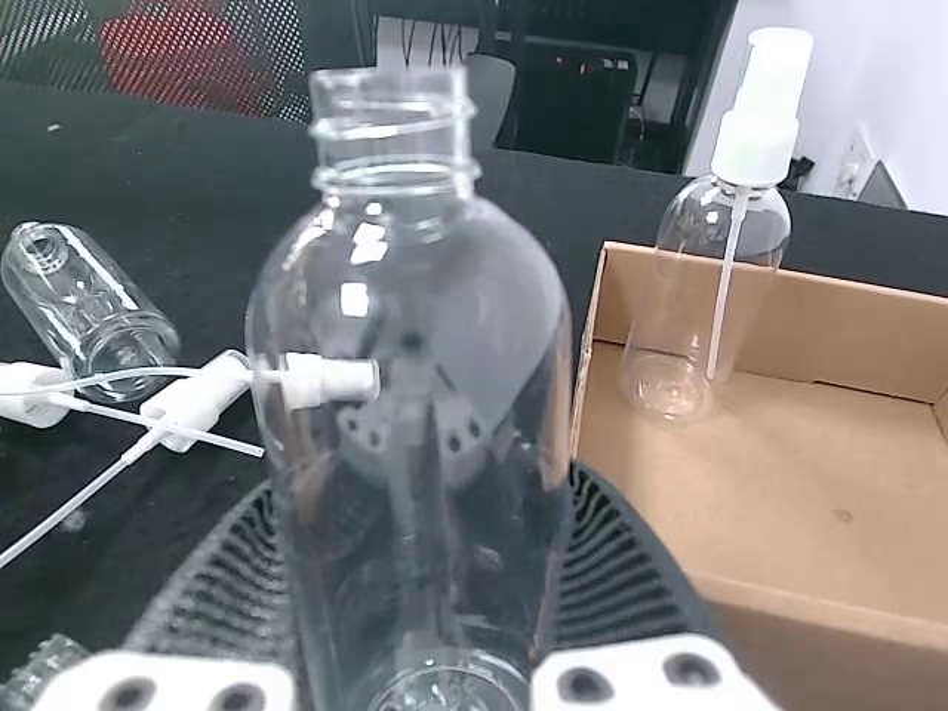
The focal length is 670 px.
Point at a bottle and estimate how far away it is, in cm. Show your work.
Location: (726, 225)
Endpoints: (654, 414), (802, 31)
Apparent span = sqrt((802 - 654)^2 + (414 - 31)^2) = 411 px
Actual span: about 15.7 cm
Distance from the camera = focal length * actual span / apparent span = 670 * 15.7 / 411 = 25.6 cm
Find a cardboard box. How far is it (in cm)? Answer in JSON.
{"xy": [797, 502], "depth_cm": 27.3}
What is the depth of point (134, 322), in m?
0.262
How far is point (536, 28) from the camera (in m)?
1.743
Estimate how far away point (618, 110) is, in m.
1.519
